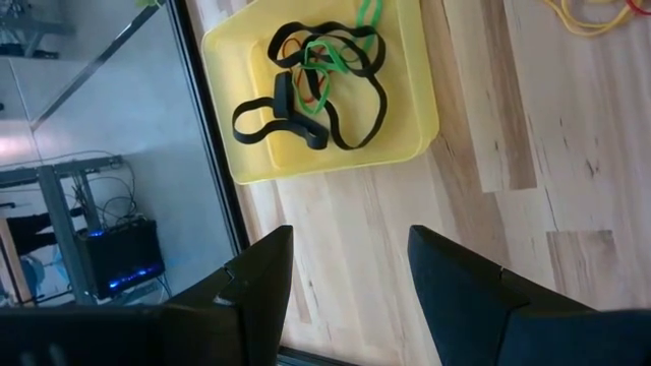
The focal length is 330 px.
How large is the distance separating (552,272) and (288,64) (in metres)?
0.338

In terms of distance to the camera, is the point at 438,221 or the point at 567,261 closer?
the point at 567,261

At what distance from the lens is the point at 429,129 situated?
0.287 m

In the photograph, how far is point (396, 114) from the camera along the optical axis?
336mm

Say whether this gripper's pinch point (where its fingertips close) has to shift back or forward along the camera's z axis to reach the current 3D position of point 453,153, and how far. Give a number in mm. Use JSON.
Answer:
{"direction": "forward", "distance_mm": 201}

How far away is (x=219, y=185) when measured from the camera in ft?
1.741

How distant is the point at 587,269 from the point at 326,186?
0.268 metres

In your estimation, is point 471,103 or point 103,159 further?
point 103,159

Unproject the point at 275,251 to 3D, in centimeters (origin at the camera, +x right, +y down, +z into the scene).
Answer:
(-1.3, 1.7, 8.4)

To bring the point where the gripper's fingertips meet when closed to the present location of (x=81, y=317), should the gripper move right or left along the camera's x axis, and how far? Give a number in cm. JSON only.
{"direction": "left", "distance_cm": 3.6}

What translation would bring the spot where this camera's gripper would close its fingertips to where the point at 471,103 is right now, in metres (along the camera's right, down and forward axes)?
(0.118, -0.093, 0.183)

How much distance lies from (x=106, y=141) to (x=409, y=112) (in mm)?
3357

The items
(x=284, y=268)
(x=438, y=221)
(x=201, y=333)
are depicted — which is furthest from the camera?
(x=438, y=221)

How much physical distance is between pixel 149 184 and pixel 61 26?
1.780 meters

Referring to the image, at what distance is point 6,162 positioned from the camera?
3727mm

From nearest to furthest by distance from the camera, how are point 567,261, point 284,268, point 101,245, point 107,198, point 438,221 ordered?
point 284,268 → point 567,261 → point 438,221 → point 101,245 → point 107,198

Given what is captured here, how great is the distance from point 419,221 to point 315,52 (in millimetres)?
217

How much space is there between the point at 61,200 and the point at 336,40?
9.513 feet

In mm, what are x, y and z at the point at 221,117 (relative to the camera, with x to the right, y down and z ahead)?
(-134, -86, 412)

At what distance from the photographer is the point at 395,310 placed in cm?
38.9

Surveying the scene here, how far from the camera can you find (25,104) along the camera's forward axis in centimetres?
385.3

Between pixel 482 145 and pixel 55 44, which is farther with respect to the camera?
pixel 55 44

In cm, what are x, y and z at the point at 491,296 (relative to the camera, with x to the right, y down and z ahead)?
(3.2, 2.1, 6.3)

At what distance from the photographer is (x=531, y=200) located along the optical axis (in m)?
0.279

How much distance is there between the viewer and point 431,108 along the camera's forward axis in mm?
295

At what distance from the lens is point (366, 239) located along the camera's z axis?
0.392 metres

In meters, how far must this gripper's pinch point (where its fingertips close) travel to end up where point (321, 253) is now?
0.340
